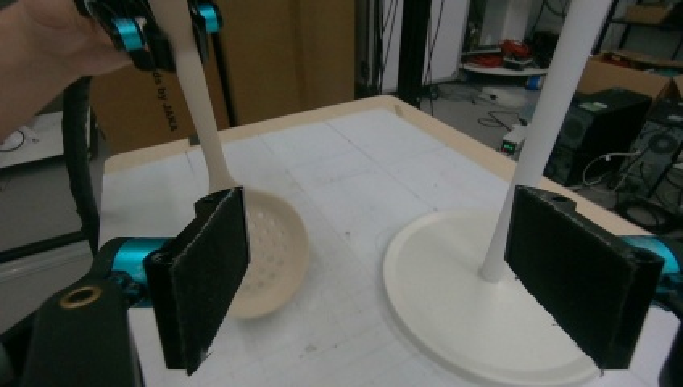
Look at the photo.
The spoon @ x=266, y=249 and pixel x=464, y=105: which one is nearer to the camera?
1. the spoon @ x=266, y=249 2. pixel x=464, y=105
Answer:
1
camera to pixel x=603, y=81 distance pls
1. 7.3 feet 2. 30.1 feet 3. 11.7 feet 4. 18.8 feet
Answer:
1
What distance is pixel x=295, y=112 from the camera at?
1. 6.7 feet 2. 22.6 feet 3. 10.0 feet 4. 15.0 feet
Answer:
1
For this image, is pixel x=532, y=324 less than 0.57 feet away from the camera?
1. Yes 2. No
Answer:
2
